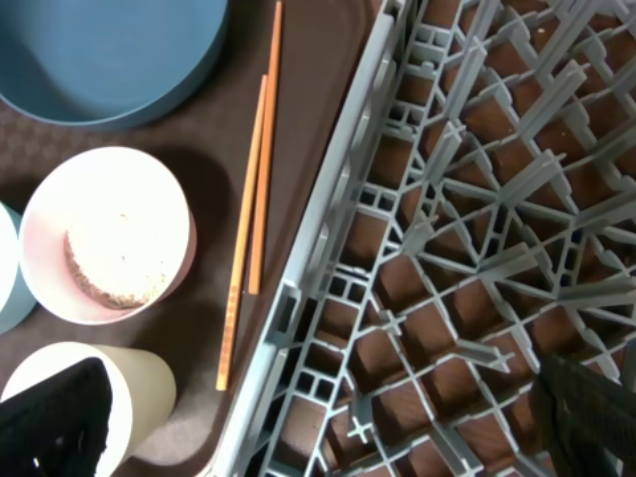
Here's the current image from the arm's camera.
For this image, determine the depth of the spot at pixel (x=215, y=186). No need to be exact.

33 centimetres.

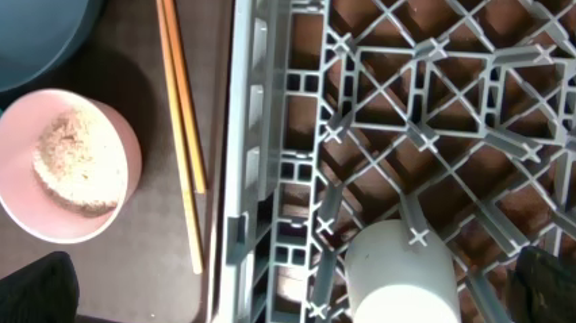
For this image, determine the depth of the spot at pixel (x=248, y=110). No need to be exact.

25 centimetres.

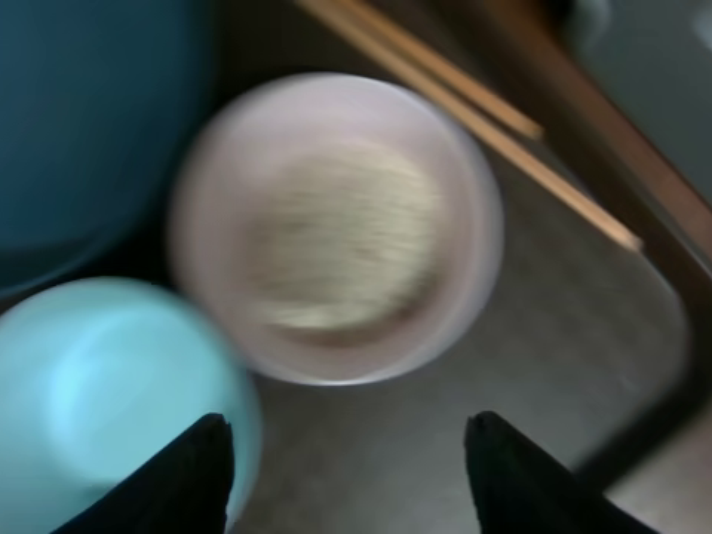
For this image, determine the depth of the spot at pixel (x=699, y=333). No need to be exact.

22 centimetres.

